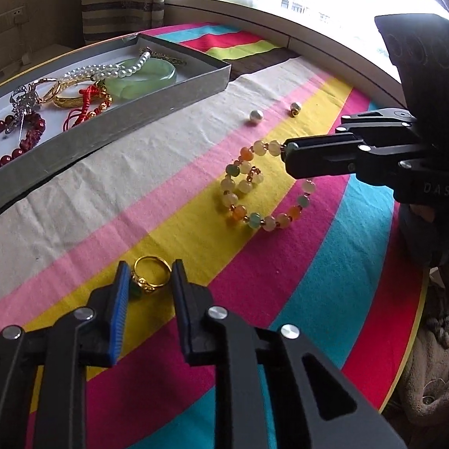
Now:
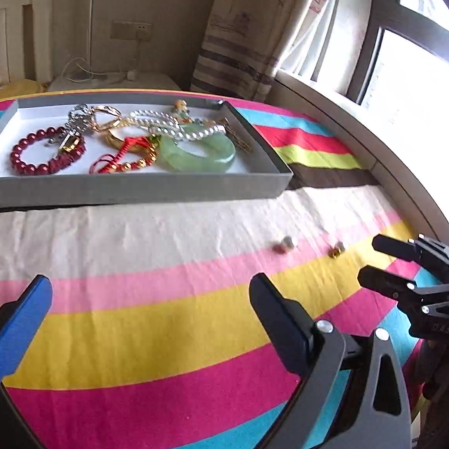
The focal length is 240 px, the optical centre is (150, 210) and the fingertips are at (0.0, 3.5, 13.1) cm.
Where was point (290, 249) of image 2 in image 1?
[260, 120]
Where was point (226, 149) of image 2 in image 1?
[164, 68]
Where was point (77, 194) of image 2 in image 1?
[64, 154]
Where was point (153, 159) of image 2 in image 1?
[110, 100]
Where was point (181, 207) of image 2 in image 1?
[157, 124]
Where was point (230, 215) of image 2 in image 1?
[199, 114]
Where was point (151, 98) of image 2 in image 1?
[74, 57]
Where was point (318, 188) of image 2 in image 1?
[252, 73]
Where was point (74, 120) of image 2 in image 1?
[18, 103]
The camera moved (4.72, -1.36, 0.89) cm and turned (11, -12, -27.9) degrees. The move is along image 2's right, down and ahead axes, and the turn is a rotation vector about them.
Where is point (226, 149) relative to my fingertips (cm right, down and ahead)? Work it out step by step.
In image 1: (164, 68)
Lens distortion: too large to triangulate
Depth by eye ≈ 22.9 cm
Right of the camera ≈ 7.7 cm
Down from the camera ≈ -6.2 cm
From the fingertips = (right, down, depth) - fingertips = (7.7, -6.2, 22.9) - (0.0, 3.5, 13.1) = (7.7, -9.7, 9.8) cm
Would closing now pinch that exact spot? no
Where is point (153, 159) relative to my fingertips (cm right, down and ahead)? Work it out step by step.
In image 1: (110, 100)
Lens distortion: large, but it mostly cancels out here
Without the rotation = (110, 100) rotated by (-11, 12, 27.9) degrees = (202, 156)
Disparity in x = 202 - 153 = 49 px
Pixels from centre = 202 - 150 = 52 px
Depth = (focal length × move right - pixels from centre × move ahead) / disparity = (240 × 4.72 - 52 × 0.89) / 49 = (1132.8 - 46.28) / 49 = 1086.52 / 49 = 22.2 cm
Right of the camera = (x - centre x) × depth / focal length = (153 - 150) × 22.2 / 240 = 0.3 cm
Down from the camera = (y - centre y) × depth / focal length = (159 - 210) × 22.2 / 240 = -4.7 cm
From the fingertips = (right, down, depth) - fingertips = (0.3, -4.7, 22.2) - (0.0, 3.5, 13.1) = (0.3, -8.2, 9.1) cm
Would closing now pinch that exact spot? no
